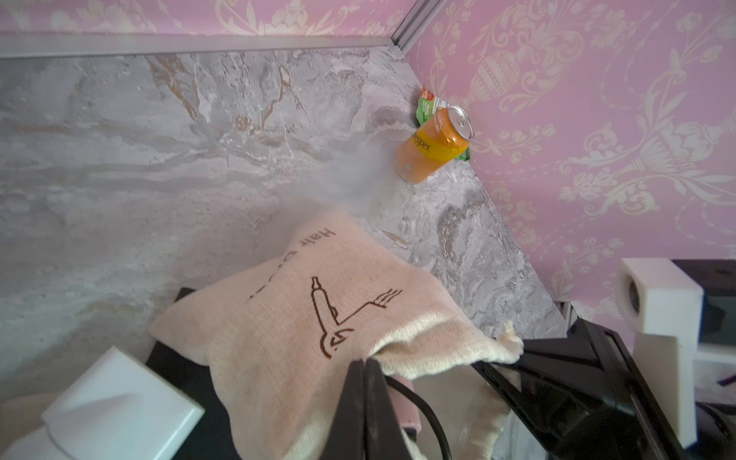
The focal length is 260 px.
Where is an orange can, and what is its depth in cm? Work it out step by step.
Position in the image: (441, 139)
Edges: (418, 128), (448, 161)
Size in pixels = sqrt((448 - 418)^2 + (161 - 128)^2) = 45 px
True size: about 6.2 cm
Distance = focal length * true size / size in pixels = 260 * 6.2 / 45 = 35.8 cm
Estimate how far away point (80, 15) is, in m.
0.241
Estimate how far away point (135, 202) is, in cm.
21.9
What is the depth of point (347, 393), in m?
0.076
